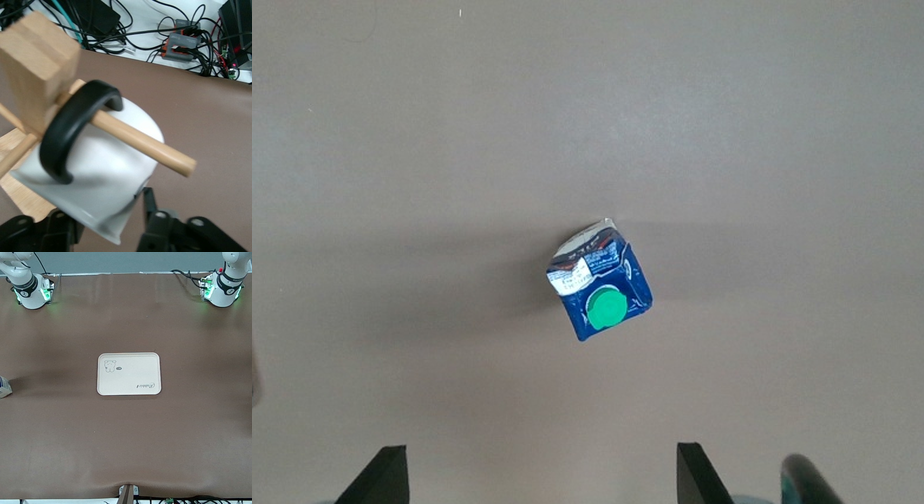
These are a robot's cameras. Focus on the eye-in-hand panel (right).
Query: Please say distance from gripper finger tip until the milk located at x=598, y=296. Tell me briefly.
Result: The milk located at x=598, y=296 is 8.2 inches away.
